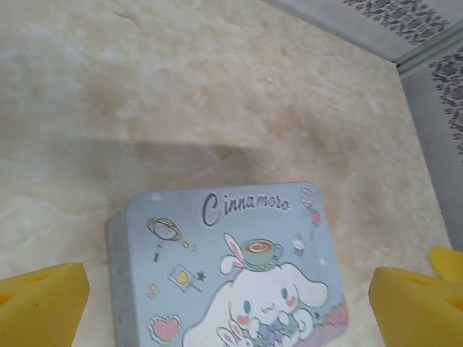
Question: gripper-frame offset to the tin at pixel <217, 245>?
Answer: left: 0.8 centimetres; down: 5.2 centimetres; forward: 8.0 centimetres

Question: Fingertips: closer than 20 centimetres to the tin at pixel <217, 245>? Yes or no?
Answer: yes

